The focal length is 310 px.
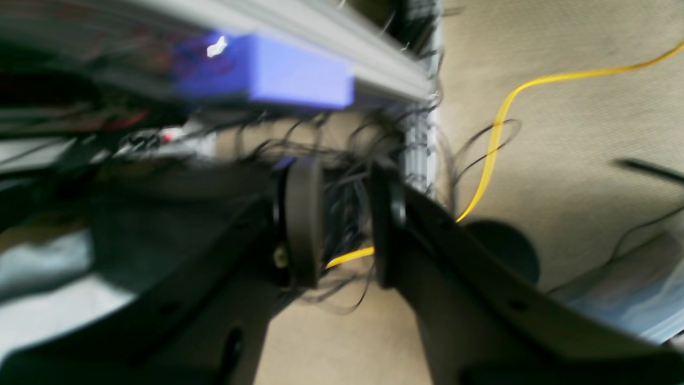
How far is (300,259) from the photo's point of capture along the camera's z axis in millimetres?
89

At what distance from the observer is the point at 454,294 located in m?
0.064

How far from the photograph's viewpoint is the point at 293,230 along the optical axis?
0.085m

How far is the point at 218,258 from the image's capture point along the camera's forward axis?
70mm

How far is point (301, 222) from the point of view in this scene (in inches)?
3.35

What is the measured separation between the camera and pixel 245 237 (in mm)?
77

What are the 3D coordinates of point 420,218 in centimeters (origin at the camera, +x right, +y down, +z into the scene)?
(2.1, 0.7, 8.1)

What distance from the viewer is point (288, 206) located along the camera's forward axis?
0.280 ft

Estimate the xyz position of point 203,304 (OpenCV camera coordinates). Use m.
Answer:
(-0.025, 0.021, 0.057)

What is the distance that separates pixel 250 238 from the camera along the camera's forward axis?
7.6 centimetres

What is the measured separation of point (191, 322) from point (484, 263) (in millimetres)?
57

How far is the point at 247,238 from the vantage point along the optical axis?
7.7cm

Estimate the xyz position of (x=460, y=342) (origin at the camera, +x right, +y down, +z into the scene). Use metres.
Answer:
(0.025, 0.031, 0.064)
